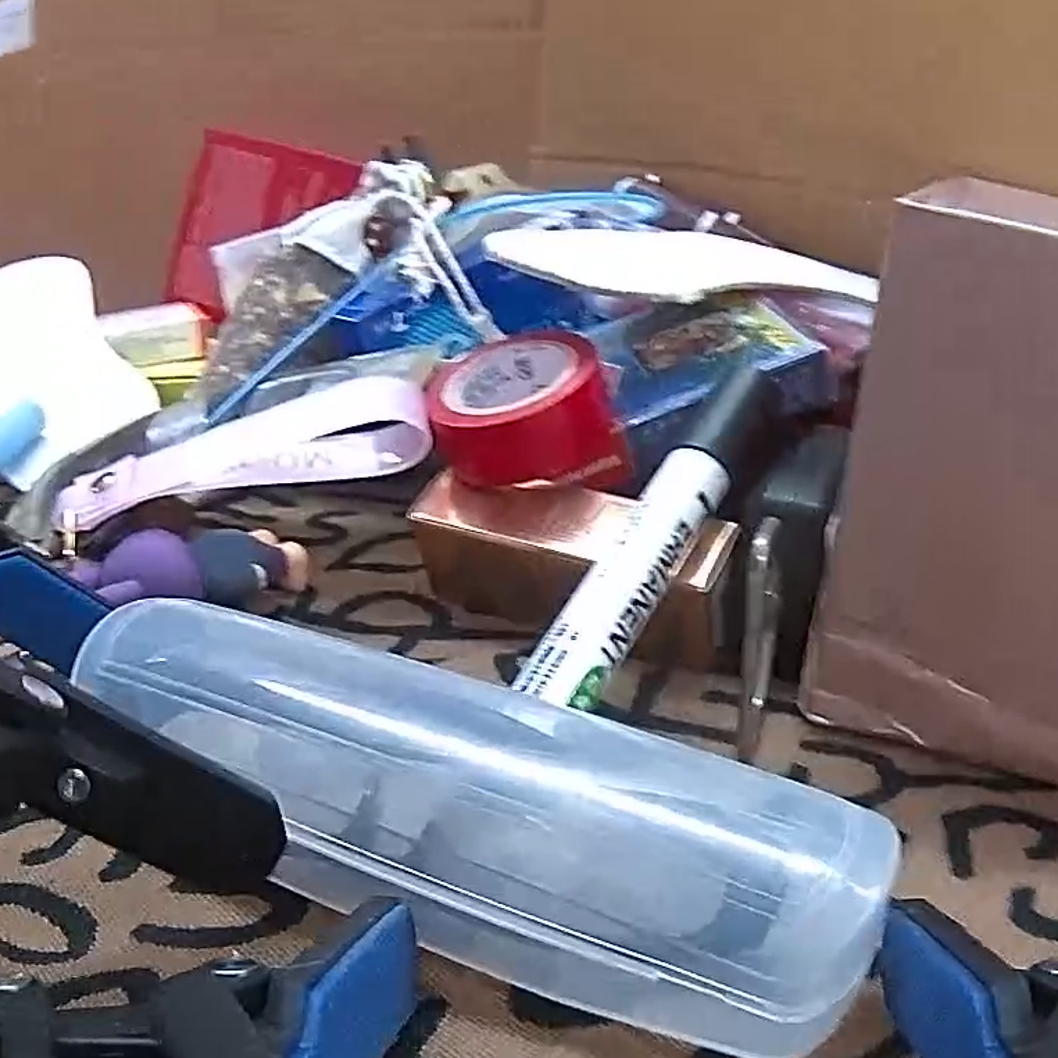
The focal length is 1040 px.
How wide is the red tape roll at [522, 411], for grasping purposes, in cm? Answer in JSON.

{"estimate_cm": 5}

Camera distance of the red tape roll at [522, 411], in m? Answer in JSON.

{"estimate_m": 0.25}

